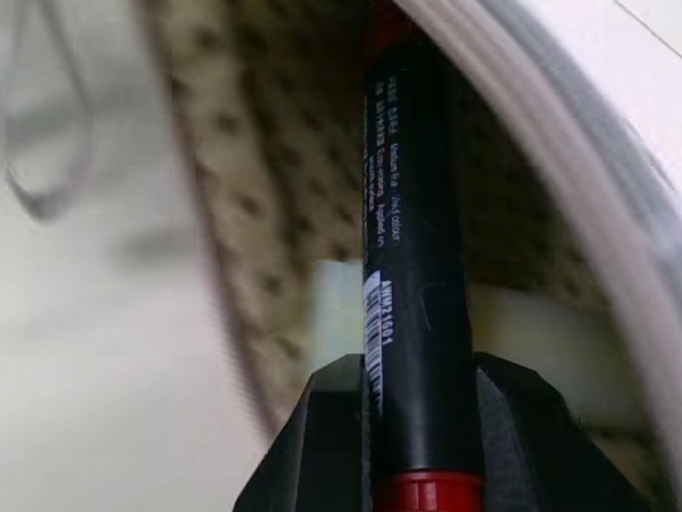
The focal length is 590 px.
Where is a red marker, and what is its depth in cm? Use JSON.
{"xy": [418, 364], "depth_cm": 9.1}
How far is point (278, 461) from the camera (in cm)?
7.1
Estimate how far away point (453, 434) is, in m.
0.086
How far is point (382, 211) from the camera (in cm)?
10.5
